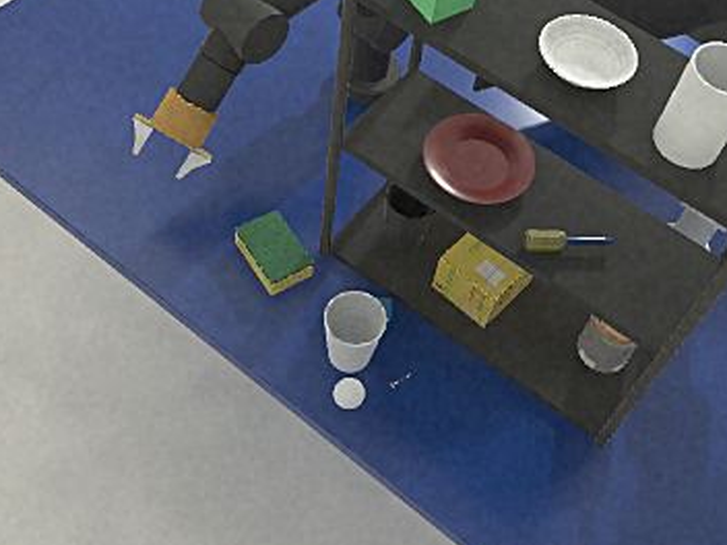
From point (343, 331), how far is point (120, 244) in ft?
1.193

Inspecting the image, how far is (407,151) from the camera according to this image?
49.41 inches

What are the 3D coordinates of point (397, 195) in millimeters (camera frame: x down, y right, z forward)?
(-118, 53, 1450)

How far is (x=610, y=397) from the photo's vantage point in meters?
1.381

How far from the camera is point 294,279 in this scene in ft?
4.719

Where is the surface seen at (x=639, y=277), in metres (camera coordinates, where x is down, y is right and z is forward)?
(0.007, 0.348, 1.182)

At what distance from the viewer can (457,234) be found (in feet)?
4.951

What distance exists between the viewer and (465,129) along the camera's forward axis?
1.270 metres

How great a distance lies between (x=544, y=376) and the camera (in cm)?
139.0

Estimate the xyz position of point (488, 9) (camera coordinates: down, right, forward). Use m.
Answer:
(-0.293, 0.139, 1.039)

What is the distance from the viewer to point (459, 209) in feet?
3.979

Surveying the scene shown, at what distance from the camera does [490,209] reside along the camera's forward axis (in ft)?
3.993

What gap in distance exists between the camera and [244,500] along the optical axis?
2077 millimetres
